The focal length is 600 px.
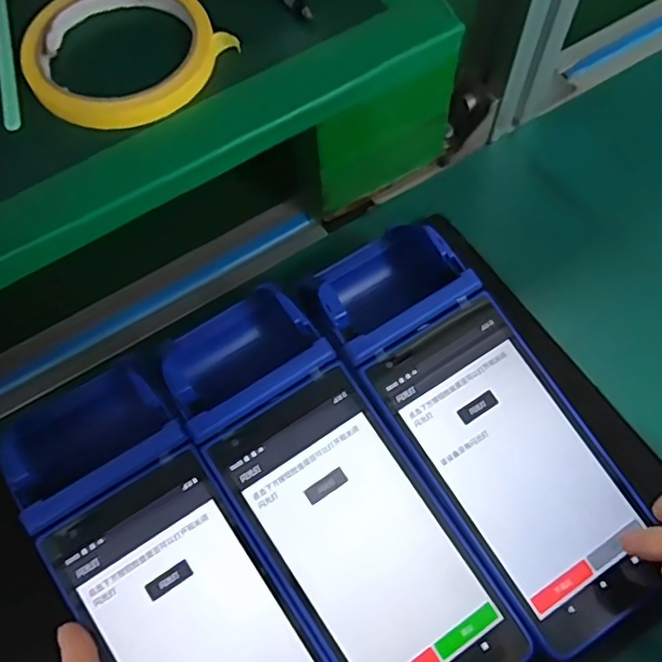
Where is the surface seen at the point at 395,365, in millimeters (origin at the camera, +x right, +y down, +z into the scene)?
(32, 17, 292)

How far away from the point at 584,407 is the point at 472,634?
0.14 metres

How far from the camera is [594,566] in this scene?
10.52 inches

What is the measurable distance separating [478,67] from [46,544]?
14.14 inches

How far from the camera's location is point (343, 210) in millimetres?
392

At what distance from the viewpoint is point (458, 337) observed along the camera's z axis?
299 mm

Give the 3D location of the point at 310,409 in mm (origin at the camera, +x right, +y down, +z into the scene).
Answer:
(-10, 38, 286)

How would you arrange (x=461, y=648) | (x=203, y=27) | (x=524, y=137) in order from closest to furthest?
(x=461, y=648) → (x=203, y=27) → (x=524, y=137)

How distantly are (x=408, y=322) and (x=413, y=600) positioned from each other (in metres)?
0.13

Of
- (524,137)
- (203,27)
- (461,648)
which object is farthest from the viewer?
(524,137)

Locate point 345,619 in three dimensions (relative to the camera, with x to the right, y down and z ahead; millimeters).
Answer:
(7, 129, 259)

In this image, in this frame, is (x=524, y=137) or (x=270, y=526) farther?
(x=524, y=137)

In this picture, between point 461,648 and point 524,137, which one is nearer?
point 461,648

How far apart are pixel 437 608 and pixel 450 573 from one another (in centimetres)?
1.6

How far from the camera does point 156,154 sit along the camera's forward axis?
1.180ft

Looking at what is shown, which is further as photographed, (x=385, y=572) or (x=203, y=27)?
(x=203, y=27)

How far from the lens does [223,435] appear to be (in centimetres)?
27.9

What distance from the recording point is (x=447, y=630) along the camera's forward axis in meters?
0.26

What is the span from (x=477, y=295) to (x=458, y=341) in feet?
0.08

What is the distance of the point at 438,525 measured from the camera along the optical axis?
27.3 cm

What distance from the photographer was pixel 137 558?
0.26 metres

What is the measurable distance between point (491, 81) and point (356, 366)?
214 millimetres

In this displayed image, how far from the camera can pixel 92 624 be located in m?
0.25
